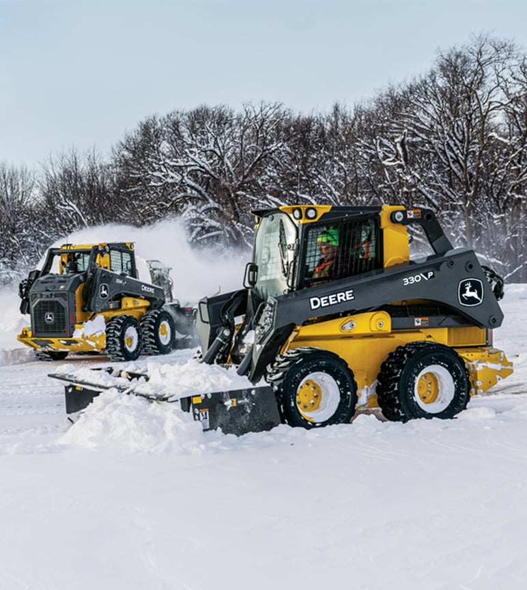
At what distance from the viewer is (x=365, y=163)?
99.1 feet

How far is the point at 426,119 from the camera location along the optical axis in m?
28.0

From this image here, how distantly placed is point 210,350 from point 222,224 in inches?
881

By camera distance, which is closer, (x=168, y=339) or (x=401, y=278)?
(x=401, y=278)

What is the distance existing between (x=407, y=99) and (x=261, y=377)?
2381cm

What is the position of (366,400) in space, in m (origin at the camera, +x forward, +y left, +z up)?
(7.73, -1.10, -1.12)

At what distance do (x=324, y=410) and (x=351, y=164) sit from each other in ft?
82.2

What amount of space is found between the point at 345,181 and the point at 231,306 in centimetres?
2060

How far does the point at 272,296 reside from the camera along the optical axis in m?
8.23

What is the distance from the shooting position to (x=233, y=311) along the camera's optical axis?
8828mm

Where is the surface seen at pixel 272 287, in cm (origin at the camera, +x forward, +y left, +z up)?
(829, -10, 8)

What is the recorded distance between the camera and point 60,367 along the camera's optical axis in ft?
29.0

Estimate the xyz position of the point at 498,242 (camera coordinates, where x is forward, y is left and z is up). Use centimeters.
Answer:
(2709, -873, 194)

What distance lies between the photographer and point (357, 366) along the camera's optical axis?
7.71 m

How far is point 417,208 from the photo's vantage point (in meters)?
8.16

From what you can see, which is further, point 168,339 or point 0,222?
point 0,222

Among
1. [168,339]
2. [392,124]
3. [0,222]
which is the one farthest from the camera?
[0,222]

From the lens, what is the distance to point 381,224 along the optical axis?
8016 mm

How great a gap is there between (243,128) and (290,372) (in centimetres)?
2750

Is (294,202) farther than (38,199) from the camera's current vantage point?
No

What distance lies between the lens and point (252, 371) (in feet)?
23.9

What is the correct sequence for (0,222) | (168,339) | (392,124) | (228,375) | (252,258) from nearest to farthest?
(228,375) → (252,258) → (168,339) → (392,124) → (0,222)

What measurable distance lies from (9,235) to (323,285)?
36.9 m
